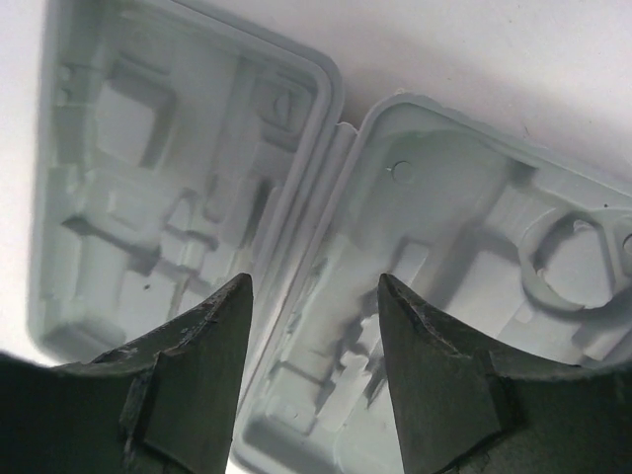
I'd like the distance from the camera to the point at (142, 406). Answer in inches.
2.1

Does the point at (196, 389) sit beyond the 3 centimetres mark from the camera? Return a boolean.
true

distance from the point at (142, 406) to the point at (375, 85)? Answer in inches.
5.1

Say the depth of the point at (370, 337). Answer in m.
0.173

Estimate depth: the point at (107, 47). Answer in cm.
17.0

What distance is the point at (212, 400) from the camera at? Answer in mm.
91

